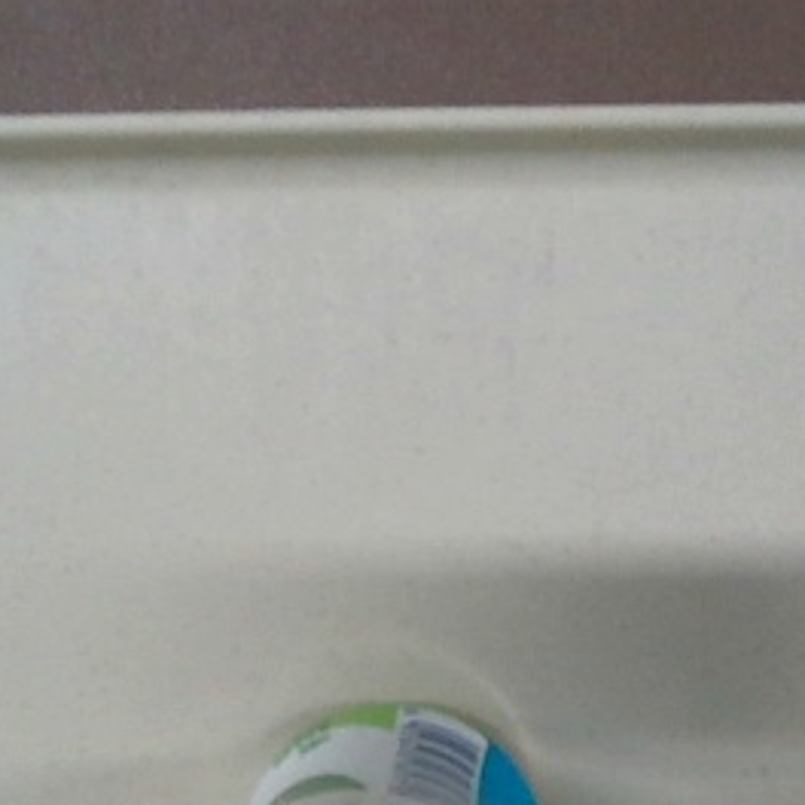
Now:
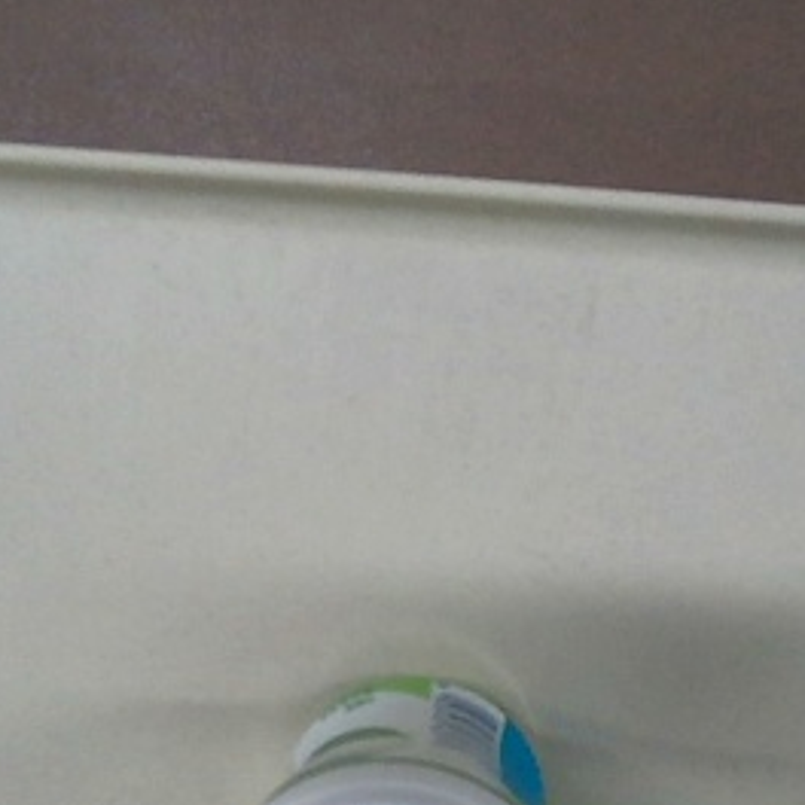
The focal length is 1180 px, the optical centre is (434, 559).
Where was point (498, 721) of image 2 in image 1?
[478, 747]
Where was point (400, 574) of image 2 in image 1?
[355, 581]
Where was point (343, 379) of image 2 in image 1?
[267, 360]
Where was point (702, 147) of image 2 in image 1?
[662, 50]
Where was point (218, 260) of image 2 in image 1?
[110, 235]
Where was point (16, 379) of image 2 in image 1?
out of view
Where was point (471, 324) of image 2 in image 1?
[410, 282]
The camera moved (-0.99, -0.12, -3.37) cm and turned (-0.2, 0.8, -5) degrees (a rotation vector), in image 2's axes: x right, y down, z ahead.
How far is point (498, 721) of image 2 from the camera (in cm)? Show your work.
Same point in image 1: (478, 747)
Lens distortion: small
With the camera's turn undone = (478, 747) rotated by (0.2, -0.8, 5) degrees = (445, 745)
Disparity in x = 445 - 498 = -53 px
Pixels from centre = 445 - 434 = 11 px
Depth = (focal length * move right - pixels from centre * move ahead) / disparity = (1180 * (-0.99) - 11 * (-3.37)) / (-53) = (-1168.2 - (-37.07)) / (-53) = -1131.13 / (-53) = 21.3 cm
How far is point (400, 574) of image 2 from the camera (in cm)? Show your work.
Same point in image 1: (355, 581)
Lens distortion: small
With the camera's turn undone = (355, 581) rotated by (0.2, -0.8, 5) degrees = (337, 569)
Disparity in x = 337 - 400 = -63 px
Pixels from centre = 337 - 434 = -97 px
Depth = (focal length * move right - pixels from centre * move ahead) / disparity = (1180 * (-0.99) - (-97) * (-3.37)) / (-63) = (-1168.2 - 326.89) / (-63) = -1495.09 / (-63) = 23.7 cm
